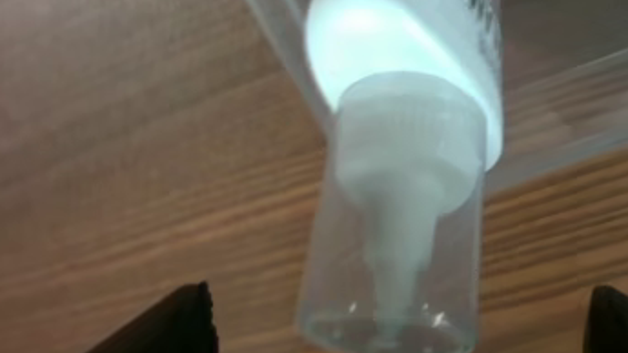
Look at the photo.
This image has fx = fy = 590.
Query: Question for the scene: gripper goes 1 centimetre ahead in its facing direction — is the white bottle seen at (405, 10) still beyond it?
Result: Yes.
